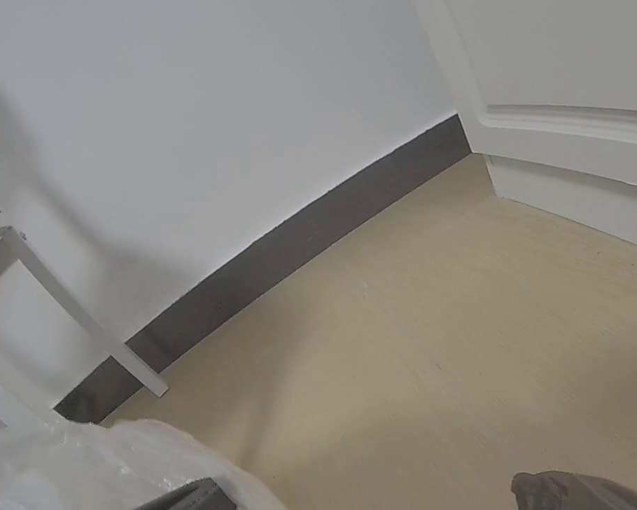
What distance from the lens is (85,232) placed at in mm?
610

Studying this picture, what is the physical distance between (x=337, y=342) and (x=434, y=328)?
138 millimetres

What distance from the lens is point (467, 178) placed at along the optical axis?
0.65 metres

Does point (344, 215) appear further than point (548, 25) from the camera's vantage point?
Yes

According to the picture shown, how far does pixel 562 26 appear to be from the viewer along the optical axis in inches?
9.72

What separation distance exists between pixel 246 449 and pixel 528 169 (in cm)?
50.8

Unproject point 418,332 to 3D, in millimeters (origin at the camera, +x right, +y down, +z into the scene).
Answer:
(114, 89, 402)

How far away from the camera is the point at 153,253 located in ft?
2.14

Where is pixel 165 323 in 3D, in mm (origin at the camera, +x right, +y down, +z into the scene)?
(-298, 124, 685)

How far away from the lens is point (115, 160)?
59.0 centimetres

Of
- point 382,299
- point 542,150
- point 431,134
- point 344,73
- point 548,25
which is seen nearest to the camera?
point 548,25

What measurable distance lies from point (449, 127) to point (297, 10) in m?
0.37

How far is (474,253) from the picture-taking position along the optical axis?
45.9 cm

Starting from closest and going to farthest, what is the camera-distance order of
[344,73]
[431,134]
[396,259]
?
[396,259] → [344,73] → [431,134]

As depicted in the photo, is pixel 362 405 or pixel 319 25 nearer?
pixel 362 405

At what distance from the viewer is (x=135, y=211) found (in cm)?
62.3

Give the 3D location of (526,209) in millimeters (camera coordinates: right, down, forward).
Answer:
(298, -73, 474)

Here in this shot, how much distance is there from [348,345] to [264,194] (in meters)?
0.34

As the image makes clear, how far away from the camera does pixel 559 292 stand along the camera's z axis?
32.6 cm

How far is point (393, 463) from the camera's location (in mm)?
286

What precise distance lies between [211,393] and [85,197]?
0.39m

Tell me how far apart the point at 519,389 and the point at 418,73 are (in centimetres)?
61.6

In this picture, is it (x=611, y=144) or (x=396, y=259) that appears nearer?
(x=611, y=144)
